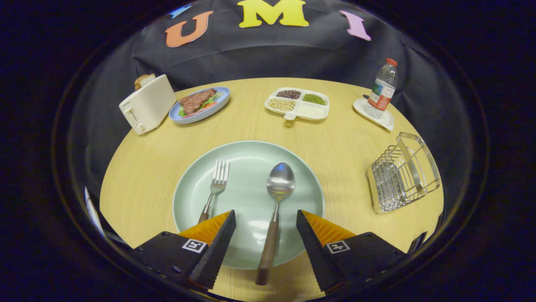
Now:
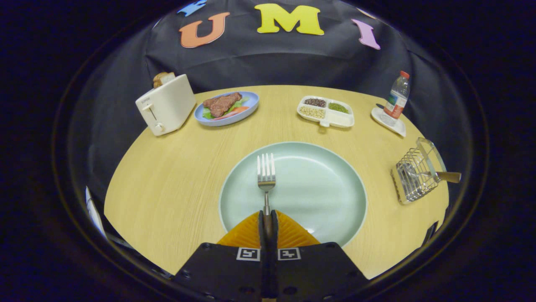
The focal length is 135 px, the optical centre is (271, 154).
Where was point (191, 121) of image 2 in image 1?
[168, 119]
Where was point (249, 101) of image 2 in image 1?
[222, 97]
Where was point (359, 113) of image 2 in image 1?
[339, 104]
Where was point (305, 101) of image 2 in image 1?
[277, 93]
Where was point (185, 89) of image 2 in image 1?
[164, 89]
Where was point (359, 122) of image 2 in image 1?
[336, 114]
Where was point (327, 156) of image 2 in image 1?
[281, 153]
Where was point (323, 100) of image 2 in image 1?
[299, 91]
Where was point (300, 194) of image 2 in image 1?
[246, 194]
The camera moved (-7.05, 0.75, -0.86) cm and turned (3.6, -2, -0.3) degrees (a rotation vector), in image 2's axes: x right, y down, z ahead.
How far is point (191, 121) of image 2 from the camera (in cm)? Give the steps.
Match in image 1: (168, 119)
Lens distortion: too large to triangulate
Depth ≈ 35.2 cm
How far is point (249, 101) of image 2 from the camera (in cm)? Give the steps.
Match in image 1: (222, 97)
Lens distortion: too large to triangulate
Depth ≈ 37.8 cm
